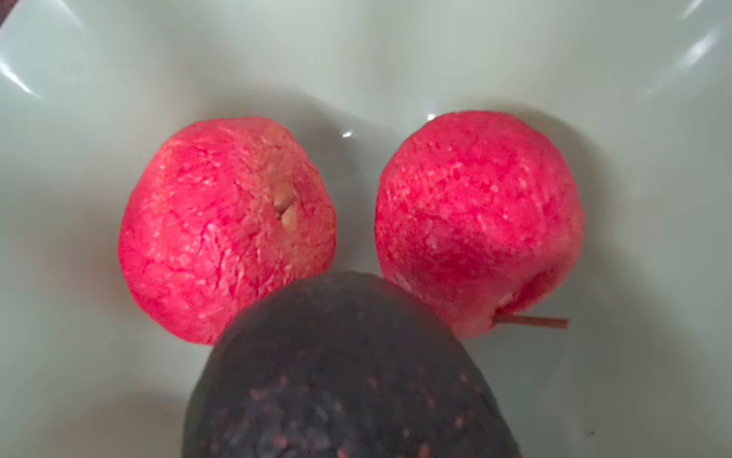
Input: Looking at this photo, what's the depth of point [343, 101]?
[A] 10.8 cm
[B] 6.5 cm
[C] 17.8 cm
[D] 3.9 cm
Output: C
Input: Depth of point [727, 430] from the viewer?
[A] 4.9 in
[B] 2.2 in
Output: A
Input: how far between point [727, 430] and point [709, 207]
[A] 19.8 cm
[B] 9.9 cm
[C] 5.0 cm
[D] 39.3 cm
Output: C
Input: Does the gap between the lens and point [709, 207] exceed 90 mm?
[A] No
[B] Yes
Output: B
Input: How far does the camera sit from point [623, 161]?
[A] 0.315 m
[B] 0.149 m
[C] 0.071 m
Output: B
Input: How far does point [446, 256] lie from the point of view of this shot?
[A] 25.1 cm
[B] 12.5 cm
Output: B
